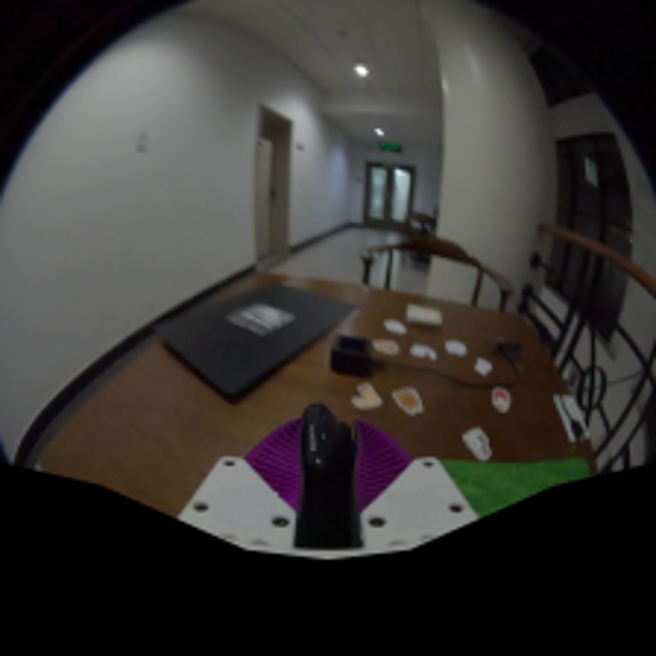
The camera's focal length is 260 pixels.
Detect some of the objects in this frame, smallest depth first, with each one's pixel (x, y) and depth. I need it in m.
- white paper sticker: [478, 443], 0.222 m
- white paper sticker: [502, 399], 0.280 m
- white paper sticker: [367, 396], 0.292 m
- black box: [349, 355], 0.315 m
- black laptop: [232, 344], 0.346 m
- white paper sticker: [481, 364], 0.352 m
- white paper sticker: [420, 349], 0.384 m
- white paper sticker: [455, 347], 0.396 m
- white paper sticker: [393, 326], 0.445 m
- wooden chair: [429, 244], 1.115 m

